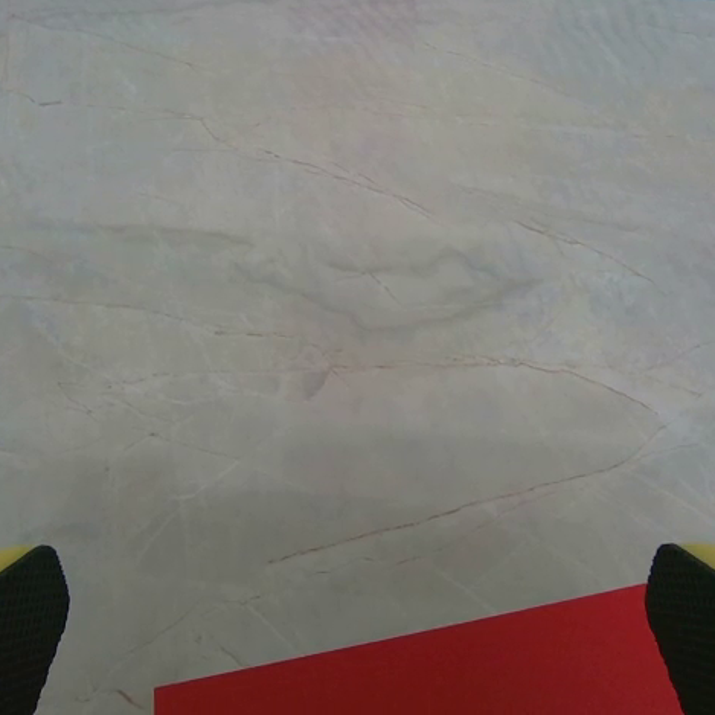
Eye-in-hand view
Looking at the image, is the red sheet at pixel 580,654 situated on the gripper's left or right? Pretty sure it's right.
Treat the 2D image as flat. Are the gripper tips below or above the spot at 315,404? In the 2D image, the gripper tips are below the spot at 315,404.
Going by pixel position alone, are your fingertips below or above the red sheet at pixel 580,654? The fingertips appear above the red sheet at pixel 580,654 in the photo.
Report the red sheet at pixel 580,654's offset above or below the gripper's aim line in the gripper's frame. Move the gripper 48 mm down.
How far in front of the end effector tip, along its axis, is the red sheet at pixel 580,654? Estimated 22 mm.
